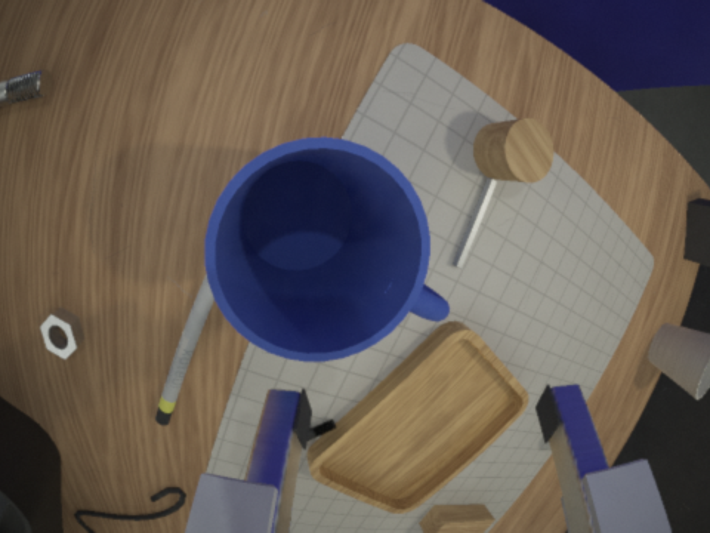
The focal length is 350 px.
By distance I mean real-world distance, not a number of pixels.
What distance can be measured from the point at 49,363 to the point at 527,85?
0.386 m

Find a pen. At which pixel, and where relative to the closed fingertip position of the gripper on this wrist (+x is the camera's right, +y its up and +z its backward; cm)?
(184, 353), offset (-12.4, -0.7, -8.4)

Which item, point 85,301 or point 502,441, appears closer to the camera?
point 85,301

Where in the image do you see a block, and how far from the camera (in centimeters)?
[457,518], 27.6 centimeters

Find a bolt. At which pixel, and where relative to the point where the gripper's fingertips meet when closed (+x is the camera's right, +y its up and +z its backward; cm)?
(321,430), offset (-4.7, -6.8, -11.9)

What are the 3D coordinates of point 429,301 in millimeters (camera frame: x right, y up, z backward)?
(27, -13, -126)

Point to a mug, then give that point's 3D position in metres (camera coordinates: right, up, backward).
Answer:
(320,250), at (-0.019, 0.009, -0.197)

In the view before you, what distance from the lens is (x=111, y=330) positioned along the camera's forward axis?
18.4 centimetres

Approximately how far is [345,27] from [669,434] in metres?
0.715

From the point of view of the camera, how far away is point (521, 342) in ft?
0.845

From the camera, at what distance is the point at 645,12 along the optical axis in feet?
0.843

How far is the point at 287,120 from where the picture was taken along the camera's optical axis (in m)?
0.180

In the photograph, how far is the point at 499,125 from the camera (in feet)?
0.612

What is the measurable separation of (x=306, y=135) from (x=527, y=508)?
1.619ft

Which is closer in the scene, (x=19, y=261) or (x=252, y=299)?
(x=252, y=299)

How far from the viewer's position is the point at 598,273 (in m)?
0.263

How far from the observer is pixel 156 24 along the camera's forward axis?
14.6 cm

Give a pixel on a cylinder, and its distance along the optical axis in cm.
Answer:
(514, 150), 17.6 cm

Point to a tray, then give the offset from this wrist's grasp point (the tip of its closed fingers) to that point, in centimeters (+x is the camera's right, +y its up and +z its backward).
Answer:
(420,422), offset (2.6, -7.7, -14.5)

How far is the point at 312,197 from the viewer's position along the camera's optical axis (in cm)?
18.9

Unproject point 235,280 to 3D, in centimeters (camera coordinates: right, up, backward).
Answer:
(-4.1, -0.5, -11.8)

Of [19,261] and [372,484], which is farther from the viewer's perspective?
[372,484]

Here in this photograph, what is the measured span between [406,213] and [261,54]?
0.133m
